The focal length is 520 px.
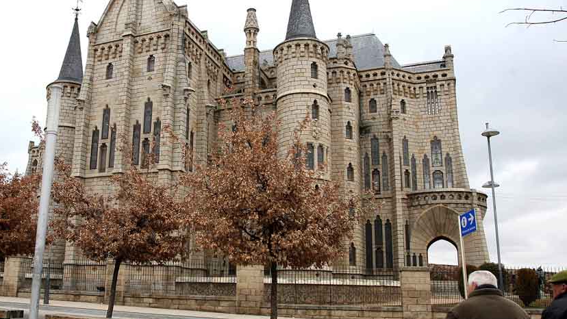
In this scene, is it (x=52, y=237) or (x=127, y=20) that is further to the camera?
(x=127, y=20)

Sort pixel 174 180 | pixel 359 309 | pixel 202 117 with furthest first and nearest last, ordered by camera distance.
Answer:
1. pixel 202 117
2. pixel 174 180
3. pixel 359 309

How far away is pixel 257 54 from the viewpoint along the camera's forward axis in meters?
37.1

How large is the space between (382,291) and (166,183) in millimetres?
13998

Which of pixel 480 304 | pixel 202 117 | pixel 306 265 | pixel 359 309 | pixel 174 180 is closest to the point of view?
pixel 480 304

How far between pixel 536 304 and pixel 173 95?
22120mm

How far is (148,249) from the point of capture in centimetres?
1438

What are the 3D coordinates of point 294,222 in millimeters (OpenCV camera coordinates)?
(256, 1574, 12878)

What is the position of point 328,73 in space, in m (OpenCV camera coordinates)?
(3.07, -5.96, 36.51)

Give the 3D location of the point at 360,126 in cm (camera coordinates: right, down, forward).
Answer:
(556, -241, 3834)

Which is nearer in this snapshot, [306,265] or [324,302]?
[306,265]

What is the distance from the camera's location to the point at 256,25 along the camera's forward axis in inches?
1403

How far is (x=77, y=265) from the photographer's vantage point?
95.6 feet

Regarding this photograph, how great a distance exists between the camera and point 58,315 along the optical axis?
10835 millimetres

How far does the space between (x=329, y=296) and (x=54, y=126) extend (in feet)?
43.2

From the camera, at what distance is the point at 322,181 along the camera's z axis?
1655 cm

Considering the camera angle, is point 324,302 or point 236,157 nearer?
point 236,157

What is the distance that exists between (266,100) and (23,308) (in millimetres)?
21622

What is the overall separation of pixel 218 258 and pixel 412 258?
12410 mm

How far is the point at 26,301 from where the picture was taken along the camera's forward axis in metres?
22.0

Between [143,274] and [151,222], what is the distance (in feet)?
33.8

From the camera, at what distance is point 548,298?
68.9 ft

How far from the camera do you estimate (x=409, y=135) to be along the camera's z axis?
37.7 metres
